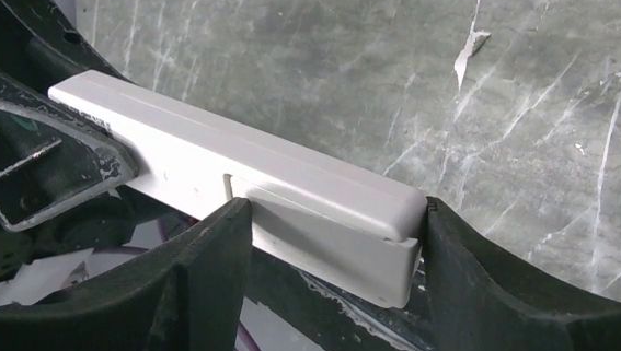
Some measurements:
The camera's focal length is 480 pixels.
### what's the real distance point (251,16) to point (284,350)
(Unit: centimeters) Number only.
27.9

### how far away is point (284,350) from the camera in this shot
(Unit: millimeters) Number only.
421

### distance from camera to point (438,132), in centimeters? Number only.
27.3

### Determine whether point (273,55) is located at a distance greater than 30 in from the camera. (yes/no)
No

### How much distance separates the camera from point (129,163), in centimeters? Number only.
17.3

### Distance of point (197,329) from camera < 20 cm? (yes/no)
Yes

